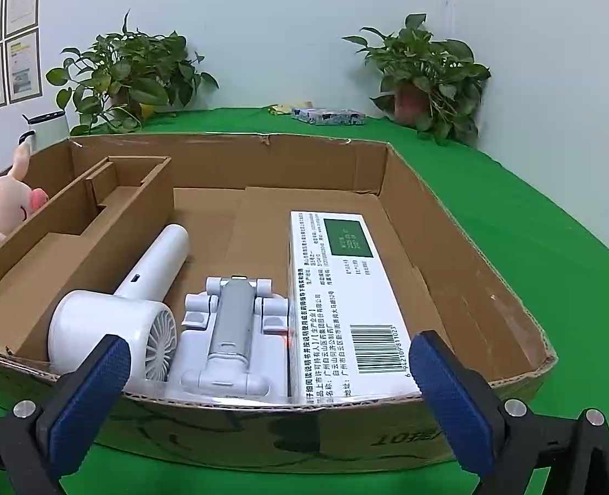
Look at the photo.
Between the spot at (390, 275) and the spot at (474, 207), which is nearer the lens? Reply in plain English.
The nearer one is the spot at (390, 275).
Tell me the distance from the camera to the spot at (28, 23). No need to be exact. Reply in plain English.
About 882 mm.
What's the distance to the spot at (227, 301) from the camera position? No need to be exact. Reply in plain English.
Depth: 183 mm.
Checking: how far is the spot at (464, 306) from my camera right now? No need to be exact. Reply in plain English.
Roughly 204 mm.
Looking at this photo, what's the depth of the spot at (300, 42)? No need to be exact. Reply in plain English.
About 1018 mm.
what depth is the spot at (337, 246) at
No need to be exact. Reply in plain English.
Roughly 208 mm from the viewpoint.
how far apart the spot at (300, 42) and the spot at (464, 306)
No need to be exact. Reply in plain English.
1112 mm
